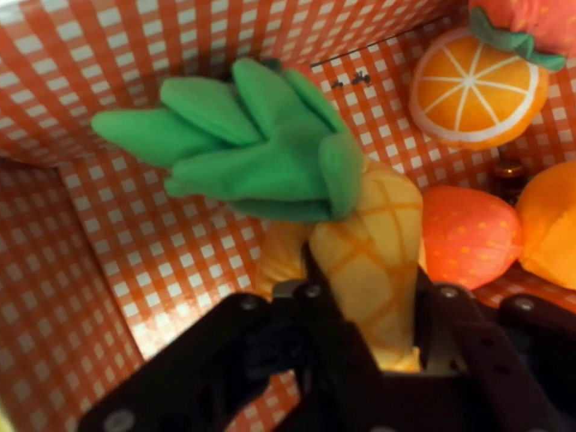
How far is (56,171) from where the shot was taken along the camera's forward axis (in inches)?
7.68

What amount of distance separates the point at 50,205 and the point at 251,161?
0.102 meters

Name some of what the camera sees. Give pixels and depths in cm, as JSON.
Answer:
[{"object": "cut-orange toy", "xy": [471, 90], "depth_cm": 18.9}, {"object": "red dotted toy", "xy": [471, 236], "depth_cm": 19.0}, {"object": "pineapple plush", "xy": [381, 249], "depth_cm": 13.6}]

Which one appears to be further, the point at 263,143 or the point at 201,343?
the point at 263,143

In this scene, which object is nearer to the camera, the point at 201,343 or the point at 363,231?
the point at 201,343

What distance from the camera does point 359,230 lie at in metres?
0.138

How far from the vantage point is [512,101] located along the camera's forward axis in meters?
0.185

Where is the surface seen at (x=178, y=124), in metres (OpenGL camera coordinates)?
(-0.035, 0.029, -0.138)

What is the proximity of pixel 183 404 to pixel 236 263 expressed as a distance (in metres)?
0.129

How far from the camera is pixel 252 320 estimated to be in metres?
0.113

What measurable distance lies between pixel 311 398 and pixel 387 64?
0.601ft

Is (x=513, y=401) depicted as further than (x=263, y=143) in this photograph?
No

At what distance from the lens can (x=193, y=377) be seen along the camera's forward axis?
9.2 cm

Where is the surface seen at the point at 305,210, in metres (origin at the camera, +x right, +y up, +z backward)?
(0.006, 0.002, -0.143)

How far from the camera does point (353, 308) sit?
0.132 m

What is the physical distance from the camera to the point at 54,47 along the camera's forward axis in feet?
0.384

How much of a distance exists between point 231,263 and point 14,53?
0.129 m

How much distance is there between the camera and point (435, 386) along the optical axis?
0.094 meters
